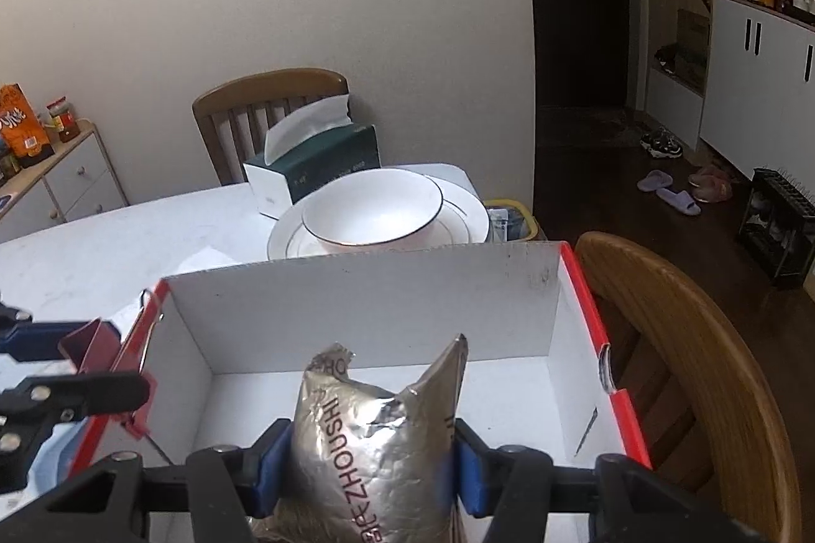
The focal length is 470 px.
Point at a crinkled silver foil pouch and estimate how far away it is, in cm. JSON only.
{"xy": [368, 477], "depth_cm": 10.7}
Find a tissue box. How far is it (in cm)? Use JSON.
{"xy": [331, 155], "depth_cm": 51.1}
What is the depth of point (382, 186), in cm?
40.2
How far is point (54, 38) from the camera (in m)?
0.939
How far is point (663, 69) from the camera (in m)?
2.013
